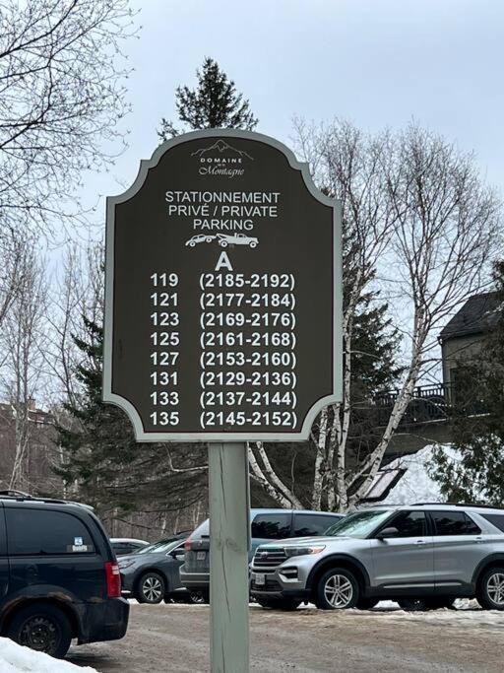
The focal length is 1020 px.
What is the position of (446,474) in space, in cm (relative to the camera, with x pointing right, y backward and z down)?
(470, -2456, 333)

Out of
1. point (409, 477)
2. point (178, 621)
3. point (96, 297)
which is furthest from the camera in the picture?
point (96, 297)

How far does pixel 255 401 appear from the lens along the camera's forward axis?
684 centimetres

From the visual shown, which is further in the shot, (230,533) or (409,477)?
(409,477)

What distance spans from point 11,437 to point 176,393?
168 ft

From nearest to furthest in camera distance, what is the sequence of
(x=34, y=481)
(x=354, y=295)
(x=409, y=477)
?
(x=354, y=295), (x=409, y=477), (x=34, y=481)

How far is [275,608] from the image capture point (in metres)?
16.7

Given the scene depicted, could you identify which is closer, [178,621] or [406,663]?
[406,663]

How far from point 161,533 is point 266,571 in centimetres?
4017

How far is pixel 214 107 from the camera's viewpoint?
37.8 meters

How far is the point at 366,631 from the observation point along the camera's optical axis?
13172 mm

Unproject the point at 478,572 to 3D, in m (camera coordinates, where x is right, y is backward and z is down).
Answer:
(3.58, -16.06, 3.73)

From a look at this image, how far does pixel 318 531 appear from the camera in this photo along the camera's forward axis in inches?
741

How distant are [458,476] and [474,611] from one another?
29.9 ft

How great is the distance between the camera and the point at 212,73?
38344 mm

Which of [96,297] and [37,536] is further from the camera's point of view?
[96,297]

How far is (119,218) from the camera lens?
7.06 meters

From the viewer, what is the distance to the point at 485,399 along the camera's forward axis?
2466cm

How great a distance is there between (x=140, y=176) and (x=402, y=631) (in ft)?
27.3

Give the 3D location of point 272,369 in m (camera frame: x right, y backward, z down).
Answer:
(0.14, -6.89, 0.22)

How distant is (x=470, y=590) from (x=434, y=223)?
14.9 m

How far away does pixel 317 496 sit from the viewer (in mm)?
29188

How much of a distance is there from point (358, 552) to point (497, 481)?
9.19 metres
